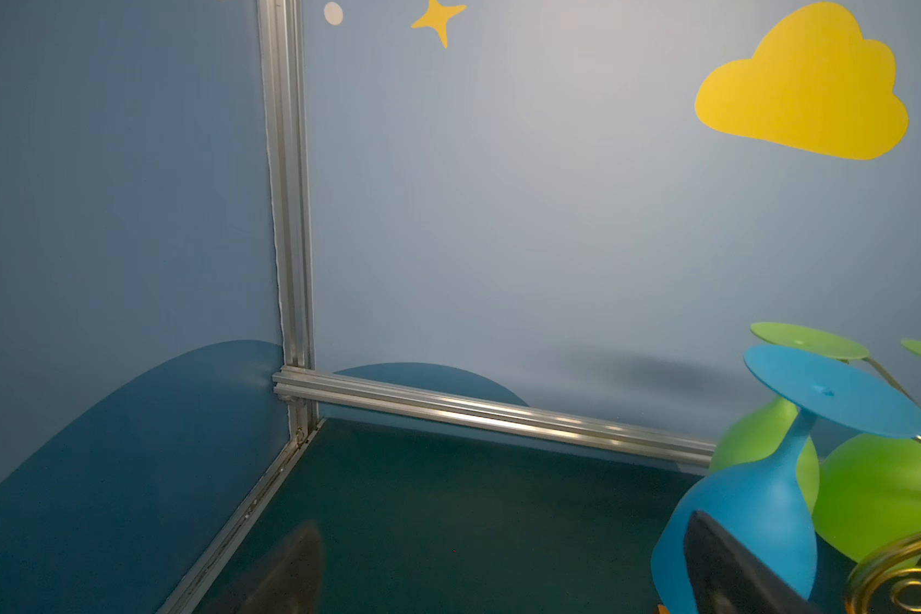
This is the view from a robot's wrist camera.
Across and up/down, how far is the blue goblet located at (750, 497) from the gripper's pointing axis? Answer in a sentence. You'd move 148 mm to the right and 92 mm down.
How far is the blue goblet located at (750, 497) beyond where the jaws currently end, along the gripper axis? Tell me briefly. 86 mm ahead.
